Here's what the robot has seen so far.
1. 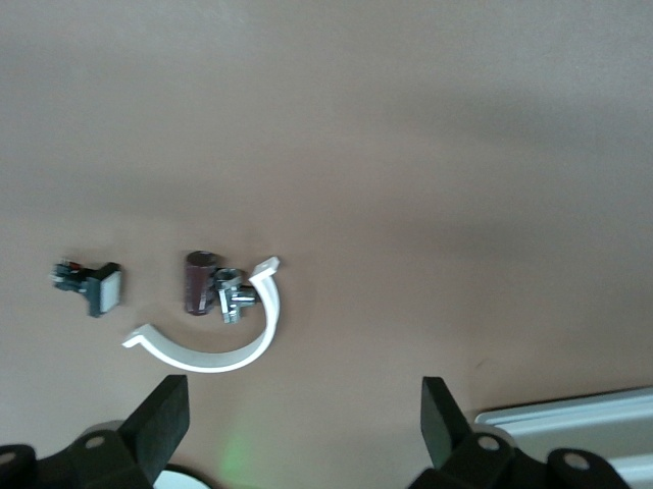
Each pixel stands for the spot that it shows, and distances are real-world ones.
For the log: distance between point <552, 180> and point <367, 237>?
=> 17.7 centimeters
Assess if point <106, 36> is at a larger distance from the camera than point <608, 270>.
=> No
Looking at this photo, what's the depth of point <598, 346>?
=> 44.5 centimeters
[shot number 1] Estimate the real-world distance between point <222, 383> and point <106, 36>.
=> 37.7 centimeters
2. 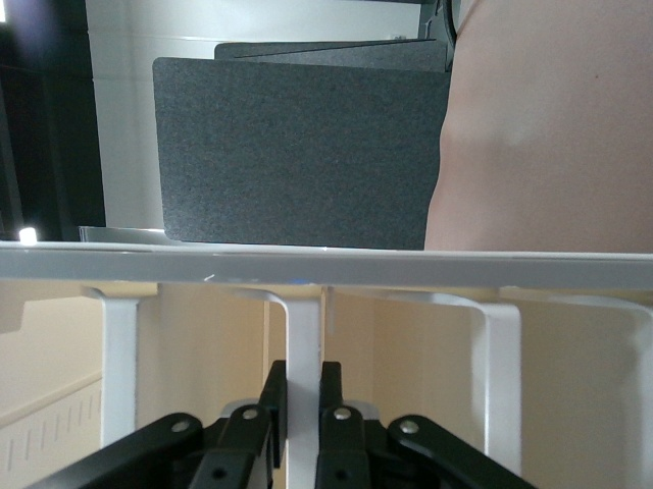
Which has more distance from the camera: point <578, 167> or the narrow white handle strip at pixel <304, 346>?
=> Point <578, 167>
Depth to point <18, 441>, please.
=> 17.2 centimeters
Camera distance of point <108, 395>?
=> 13.5 centimeters
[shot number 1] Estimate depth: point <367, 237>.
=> 38.8 centimeters
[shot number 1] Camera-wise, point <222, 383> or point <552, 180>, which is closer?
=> Point <552, 180>
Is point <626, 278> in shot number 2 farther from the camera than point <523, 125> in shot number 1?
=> No
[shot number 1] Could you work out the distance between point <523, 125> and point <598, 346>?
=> 28.0 centimeters
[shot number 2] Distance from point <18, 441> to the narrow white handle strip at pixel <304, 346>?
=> 14.0 centimeters
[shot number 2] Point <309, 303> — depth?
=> 14.2 centimeters
